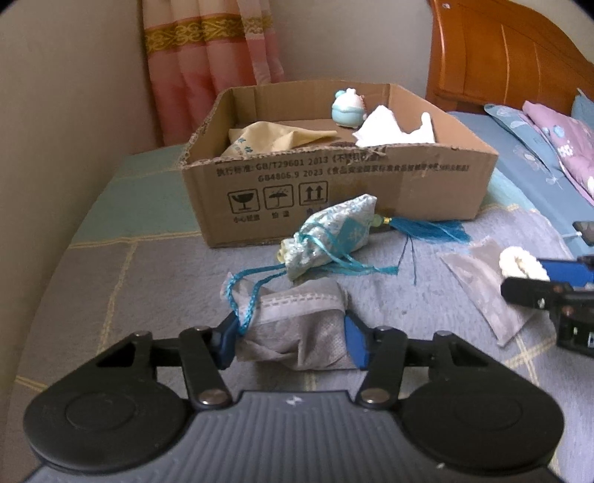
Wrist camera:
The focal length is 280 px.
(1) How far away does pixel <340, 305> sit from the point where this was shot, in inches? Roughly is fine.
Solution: About 5 in
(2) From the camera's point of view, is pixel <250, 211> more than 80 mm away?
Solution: Yes
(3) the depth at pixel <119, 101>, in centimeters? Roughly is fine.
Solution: About 38 cm
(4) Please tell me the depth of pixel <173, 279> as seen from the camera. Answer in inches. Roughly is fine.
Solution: About 8 in
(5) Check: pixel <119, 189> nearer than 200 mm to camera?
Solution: No
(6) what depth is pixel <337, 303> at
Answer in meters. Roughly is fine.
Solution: About 0.14 m
